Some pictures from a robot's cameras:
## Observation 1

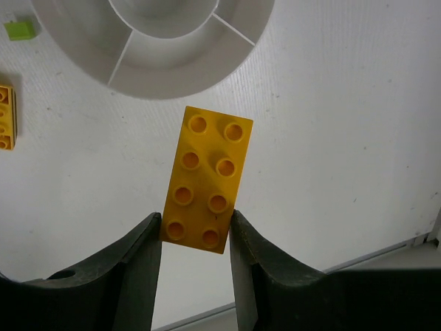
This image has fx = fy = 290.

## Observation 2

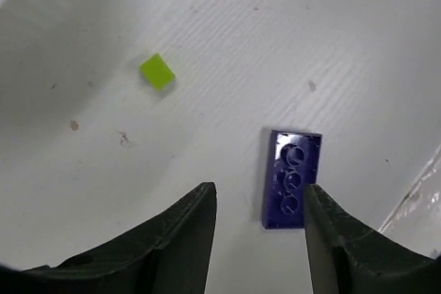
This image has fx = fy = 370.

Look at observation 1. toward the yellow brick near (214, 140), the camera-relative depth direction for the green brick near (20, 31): closer
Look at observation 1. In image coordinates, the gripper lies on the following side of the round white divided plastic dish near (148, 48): right.
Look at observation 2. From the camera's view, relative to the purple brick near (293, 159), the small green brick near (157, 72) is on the left.
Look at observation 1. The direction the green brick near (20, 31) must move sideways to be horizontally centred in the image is right.
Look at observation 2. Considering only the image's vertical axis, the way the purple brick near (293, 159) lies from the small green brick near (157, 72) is down.
